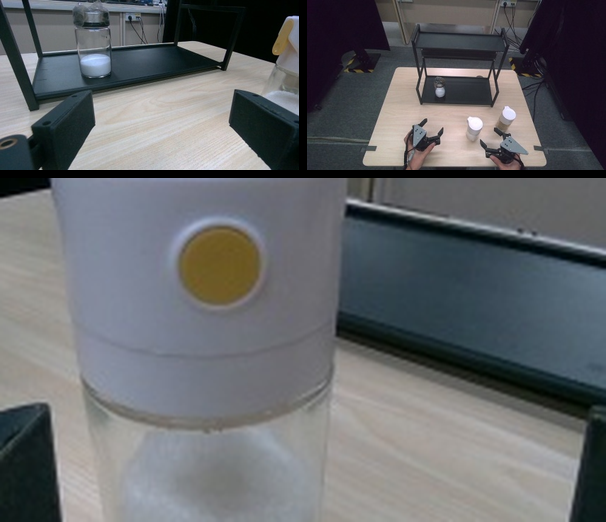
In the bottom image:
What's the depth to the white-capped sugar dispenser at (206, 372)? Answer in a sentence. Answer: The depth at the white-capped sugar dispenser at (206, 372) is 11.9 centimetres.
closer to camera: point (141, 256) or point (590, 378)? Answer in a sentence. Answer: In the comparison between point (141, 256) and point (590, 378), the closer to the camera is point (141, 256).
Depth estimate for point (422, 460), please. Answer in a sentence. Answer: The distance from the camera to point (422, 460) is 25.1 centimetres.
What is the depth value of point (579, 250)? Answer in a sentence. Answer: Relative to the camera, point (579, 250) sits at a depth of 45.1 centimetres.
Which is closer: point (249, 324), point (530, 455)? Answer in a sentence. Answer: Looking at point (249, 324) and point (530, 455), the camera sits closer to point (249, 324).
